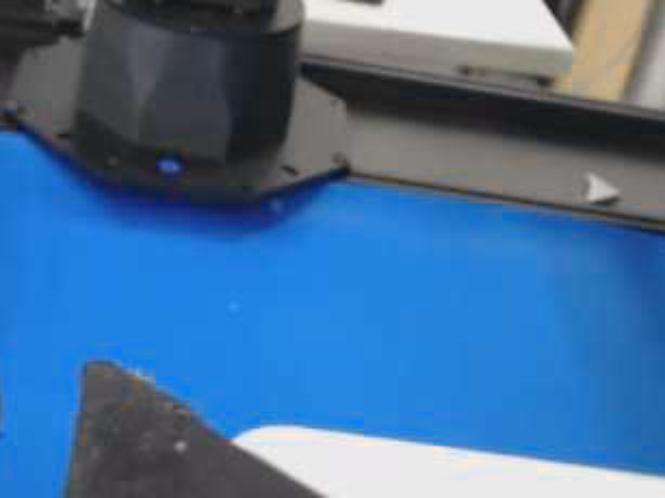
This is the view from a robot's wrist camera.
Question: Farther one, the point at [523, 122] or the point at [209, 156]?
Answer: The point at [523, 122]

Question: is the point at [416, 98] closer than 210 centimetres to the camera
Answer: Yes

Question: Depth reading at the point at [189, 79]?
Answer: 74.3 centimetres

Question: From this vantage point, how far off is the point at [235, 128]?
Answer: 76.5 centimetres

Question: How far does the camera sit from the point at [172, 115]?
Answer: 75.1 centimetres

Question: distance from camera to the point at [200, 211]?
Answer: 75.8 centimetres

